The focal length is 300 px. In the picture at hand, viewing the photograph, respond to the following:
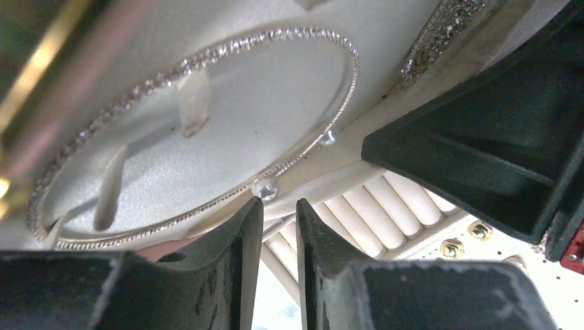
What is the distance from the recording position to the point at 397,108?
19.0cm

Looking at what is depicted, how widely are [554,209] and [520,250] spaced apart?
103 mm

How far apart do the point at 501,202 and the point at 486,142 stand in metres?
0.024

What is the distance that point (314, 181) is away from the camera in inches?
7.60

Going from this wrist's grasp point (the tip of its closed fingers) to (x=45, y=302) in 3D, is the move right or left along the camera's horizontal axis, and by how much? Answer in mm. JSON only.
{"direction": "left", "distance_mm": 20}

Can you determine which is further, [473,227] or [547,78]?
[473,227]

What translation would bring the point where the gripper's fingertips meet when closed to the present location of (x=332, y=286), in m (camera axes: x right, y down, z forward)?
(0.012, 0.001, -0.104)

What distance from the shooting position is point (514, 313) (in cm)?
3.0

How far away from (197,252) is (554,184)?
4.67 inches

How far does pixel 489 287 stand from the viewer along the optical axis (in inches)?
1.26

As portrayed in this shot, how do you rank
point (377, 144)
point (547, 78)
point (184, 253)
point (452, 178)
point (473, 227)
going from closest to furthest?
point (184, 253) → point (547, 78) → point (452, 178) → point (377, 144) → point (473, 227)

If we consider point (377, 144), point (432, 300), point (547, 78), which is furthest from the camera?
point (377, 144)

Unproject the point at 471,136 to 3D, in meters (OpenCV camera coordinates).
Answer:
(0.072, -0.012, 0.118)

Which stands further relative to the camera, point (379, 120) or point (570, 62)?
point (379, 120)

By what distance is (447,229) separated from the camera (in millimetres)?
187

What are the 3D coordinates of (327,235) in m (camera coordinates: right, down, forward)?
(0.012, 0.022, 0.095)

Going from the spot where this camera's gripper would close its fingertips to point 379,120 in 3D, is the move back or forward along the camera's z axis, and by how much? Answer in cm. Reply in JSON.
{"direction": "forward", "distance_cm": 4.4}

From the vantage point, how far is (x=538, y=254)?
0.182 meters

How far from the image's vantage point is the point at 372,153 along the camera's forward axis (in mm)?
150

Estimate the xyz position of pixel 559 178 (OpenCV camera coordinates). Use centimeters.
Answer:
(9.1, 0.4, 10.0)

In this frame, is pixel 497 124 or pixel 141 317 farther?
pixel 497 124

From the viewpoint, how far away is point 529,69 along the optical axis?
10.2cm

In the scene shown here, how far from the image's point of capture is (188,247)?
85 mm

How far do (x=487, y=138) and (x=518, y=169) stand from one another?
15 millimetres

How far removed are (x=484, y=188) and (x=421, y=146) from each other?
0.030m

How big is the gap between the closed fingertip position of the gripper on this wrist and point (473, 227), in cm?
12.6
